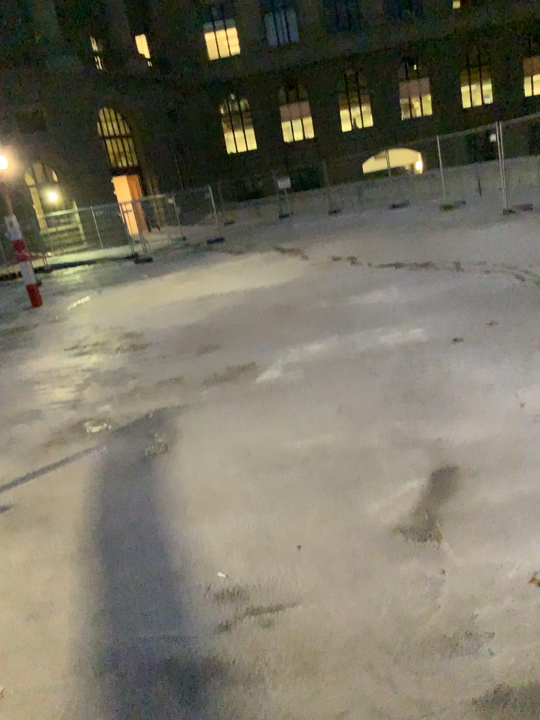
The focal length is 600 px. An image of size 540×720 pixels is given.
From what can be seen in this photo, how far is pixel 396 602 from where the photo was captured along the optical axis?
2.38 meters

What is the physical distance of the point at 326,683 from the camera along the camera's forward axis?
2102 millimetres

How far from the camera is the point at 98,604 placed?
106 inches

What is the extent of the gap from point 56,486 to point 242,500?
135cm

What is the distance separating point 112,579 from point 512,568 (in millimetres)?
1780

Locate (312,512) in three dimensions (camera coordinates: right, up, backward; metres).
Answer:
(0.22, -0.83, -3.10)

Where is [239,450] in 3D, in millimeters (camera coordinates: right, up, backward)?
(-196, -650, -3977)

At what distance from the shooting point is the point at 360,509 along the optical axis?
3049 millimetres

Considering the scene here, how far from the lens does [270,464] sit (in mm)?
3709

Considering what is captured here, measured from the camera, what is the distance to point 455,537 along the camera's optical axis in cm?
267

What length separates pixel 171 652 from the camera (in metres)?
2.35

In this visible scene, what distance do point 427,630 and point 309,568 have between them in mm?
605

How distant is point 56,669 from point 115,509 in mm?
1135

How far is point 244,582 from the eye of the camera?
2.65m

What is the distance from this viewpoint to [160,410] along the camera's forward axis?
16.3 ft

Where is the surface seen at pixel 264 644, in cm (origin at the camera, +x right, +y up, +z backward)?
(-2, -112, -230)
